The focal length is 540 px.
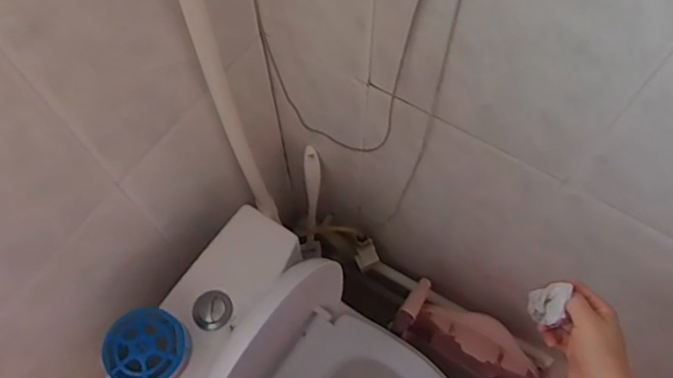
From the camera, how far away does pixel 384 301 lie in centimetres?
150.1

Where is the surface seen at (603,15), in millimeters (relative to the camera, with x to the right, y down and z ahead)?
(238, -155, 463)

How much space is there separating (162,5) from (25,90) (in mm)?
168

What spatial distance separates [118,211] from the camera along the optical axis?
2.436 ft

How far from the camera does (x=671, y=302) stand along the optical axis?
32.12 inches

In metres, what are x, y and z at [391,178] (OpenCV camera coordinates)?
(0.100, -0.019, 0.961)

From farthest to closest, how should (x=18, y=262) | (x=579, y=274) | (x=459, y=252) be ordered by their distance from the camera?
(x=459, y=252) > (x=579, y=274) > (x=18, y=262)

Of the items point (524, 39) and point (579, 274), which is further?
point (579, 274)

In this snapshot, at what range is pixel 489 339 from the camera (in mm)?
1057

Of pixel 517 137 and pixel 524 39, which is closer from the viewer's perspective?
pixel 524 39

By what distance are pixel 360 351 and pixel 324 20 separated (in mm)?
687

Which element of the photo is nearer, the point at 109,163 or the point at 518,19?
the point at 518,19

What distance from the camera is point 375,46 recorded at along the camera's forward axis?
689mm

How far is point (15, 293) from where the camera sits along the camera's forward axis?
0.664m

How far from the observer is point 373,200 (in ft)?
3.603

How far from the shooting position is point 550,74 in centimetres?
55.5

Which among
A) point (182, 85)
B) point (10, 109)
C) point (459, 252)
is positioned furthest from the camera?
point (459, 252)

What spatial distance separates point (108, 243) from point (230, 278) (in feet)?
0.632

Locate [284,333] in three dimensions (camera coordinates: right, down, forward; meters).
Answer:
(-0.100, 0.282, 1.075)

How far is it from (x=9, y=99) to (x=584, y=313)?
0.569m

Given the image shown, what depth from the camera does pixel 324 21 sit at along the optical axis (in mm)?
702

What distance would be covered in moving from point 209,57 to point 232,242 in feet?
1.055

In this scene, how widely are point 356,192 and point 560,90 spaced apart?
0.591 meters
